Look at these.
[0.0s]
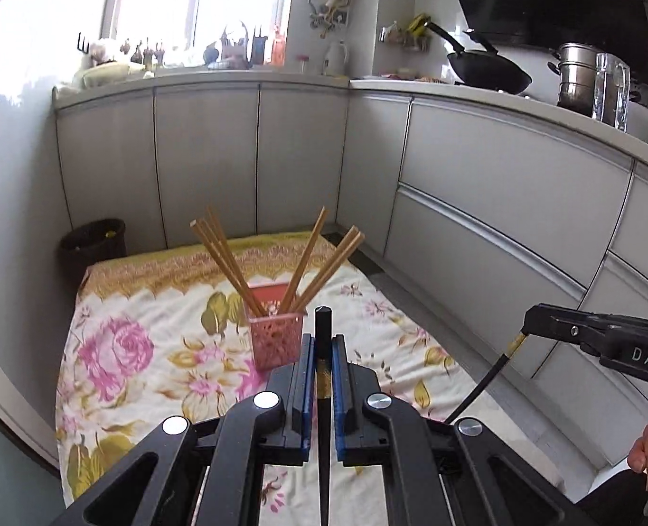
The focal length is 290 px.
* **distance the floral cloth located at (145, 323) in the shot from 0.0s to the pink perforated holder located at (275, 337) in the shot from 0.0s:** 25.3 centimetres
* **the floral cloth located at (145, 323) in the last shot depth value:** 43.3 centimetres
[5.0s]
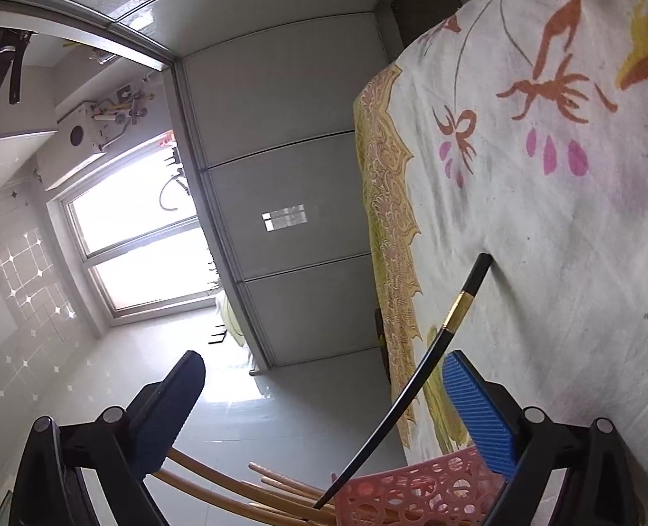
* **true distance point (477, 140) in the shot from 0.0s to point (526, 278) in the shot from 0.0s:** 40.1 centimetres
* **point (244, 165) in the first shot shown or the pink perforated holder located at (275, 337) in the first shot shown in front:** the pink perforated holder located at (275, 337) in the first shot shown
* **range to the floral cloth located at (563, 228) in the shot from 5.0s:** 6.0 centimetres
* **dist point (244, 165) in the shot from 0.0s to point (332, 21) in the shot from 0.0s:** 116.1 centimetres
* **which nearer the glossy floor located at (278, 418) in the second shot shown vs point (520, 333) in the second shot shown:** point (520, 333) in the second shot shown
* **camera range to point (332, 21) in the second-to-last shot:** 132.5 centimetres
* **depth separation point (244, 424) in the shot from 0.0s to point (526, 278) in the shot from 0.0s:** 56.8 centimetres
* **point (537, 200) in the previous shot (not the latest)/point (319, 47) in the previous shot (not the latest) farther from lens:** point (319, 47) in the previous shot (not the latest)
